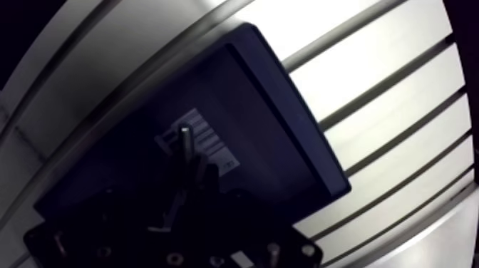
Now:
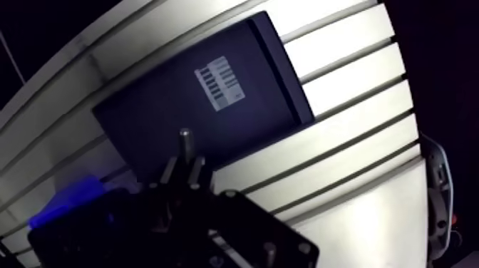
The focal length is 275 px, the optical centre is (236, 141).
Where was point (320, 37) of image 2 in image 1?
[349, 50]
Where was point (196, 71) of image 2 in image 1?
[156, 138]
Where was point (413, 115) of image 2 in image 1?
[470, 137]
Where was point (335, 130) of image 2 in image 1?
[375, 181]
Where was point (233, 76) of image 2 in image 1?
[216, 138]
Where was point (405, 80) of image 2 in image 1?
[464, 95]
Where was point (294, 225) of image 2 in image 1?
out of view
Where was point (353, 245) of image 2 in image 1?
out of view
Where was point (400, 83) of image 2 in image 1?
[458, 101]
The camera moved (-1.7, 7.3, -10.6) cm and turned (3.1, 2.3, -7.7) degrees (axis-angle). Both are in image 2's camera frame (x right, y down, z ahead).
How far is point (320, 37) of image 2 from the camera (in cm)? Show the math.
Match in image 1: (349, 50)
Lens distortion: too large to triangulate
Depth ≈ 27.1 cm
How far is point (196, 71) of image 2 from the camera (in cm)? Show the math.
Match in image 1: (156, 138)
Lens distortion: small
Corrected for the turn = (156, 138) rotated by (-3.1, -2.3, 7.7) degrees = (144, 141)
Disparity in y = 141 − 71 = 70 px
Pixels from centre = 141 − 141 = 0 px
Depth = (focal length × move down − pixels from centre × move ahead) / disparity = (275 × 7.3 − 0 × (-10.6)) / 70 = (2007.5 − 0) / 70 = 2007.5 / 70 = 28.7 cm
